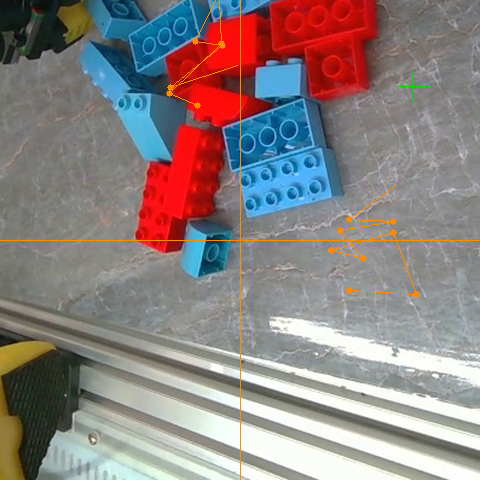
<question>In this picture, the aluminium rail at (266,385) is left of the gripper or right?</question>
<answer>left</answer>
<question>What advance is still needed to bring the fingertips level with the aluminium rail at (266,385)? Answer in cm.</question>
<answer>17.0</answer>
